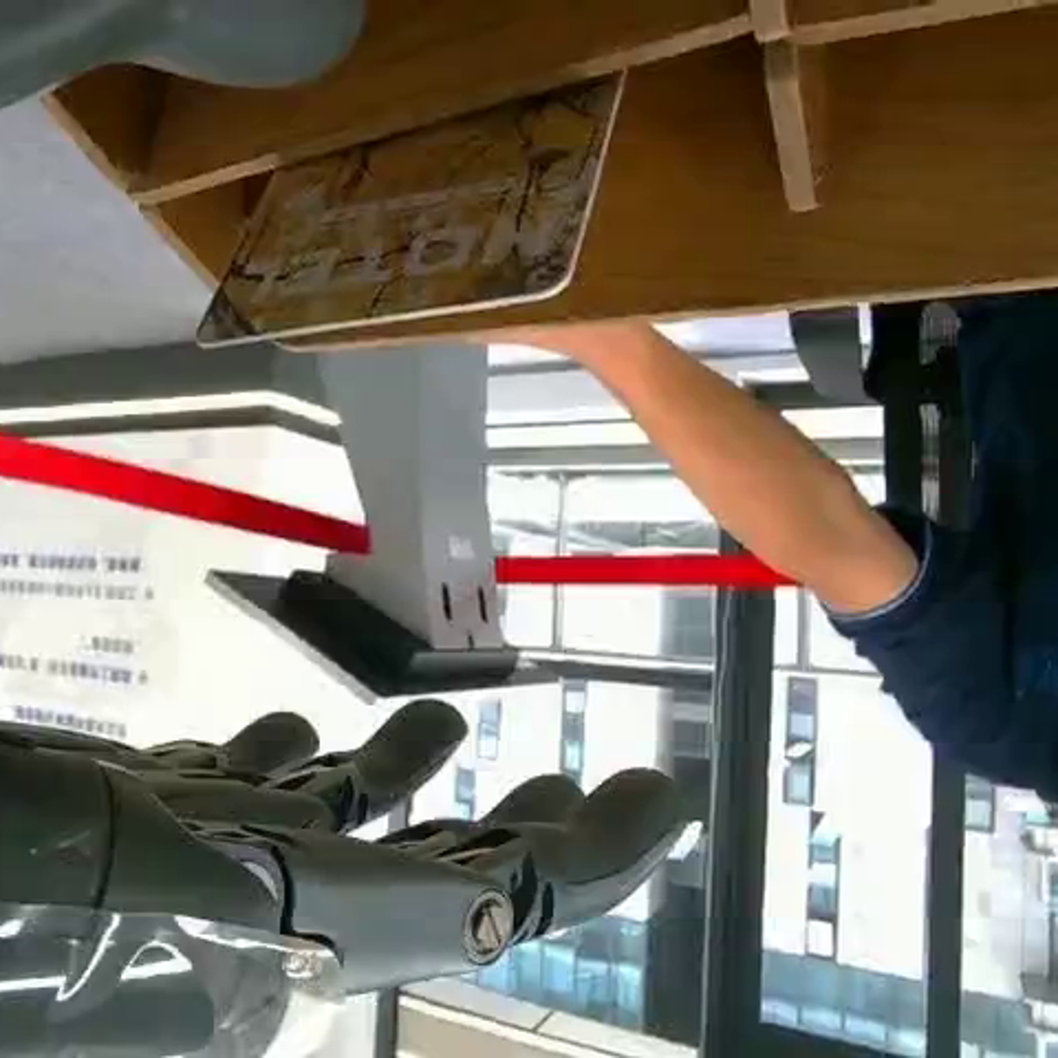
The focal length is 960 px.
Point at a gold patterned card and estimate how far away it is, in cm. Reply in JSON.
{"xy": [424, 225], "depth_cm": 12.2}
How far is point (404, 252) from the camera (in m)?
0.121
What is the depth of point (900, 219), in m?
0.129
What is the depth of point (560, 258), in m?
0.106
